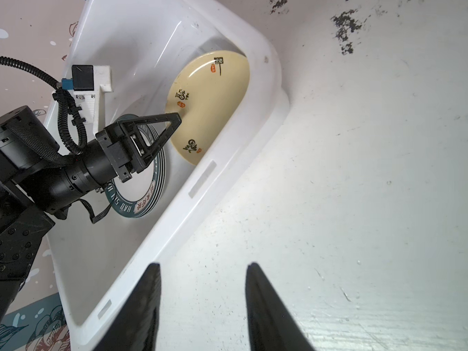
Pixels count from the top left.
**Determine if the end effector, advanced 60 cm along its pointing direction, would still be short of the pale yellow plate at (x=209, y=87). Reply YES or NO.**
NO

**Compute the lateral displacement of the pale yellow plate from the center of the fingertips. Answer in centimeters.**
right: 1.4

